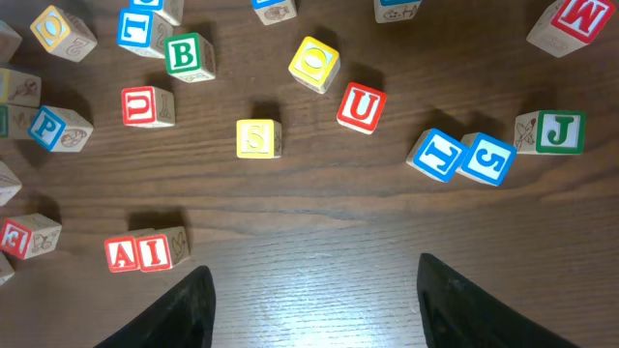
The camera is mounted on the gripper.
**To bring the yellow-faced cube at pixel x=258, y=131 to the butterfly cube at pixel x=31, y=231, should the robot move it toward the left or the right side of the image?**
left

**To place the butterfly cube at pixel x=31, y=231 at the yellow-faced cube at pixel x=258, y=131, would a person move it down or up in the picture?**
up

**Versus the butterfly cube at pixel x=31, y=231, is the red-framed neighbour cube at pixel x=364, y=101 further right or further left in the image?**
right

**Is the red-framed neighbour cube at pixel x=364, y=101 narrow enough to fit between fingers that open to 2.7in? True or false?**
True

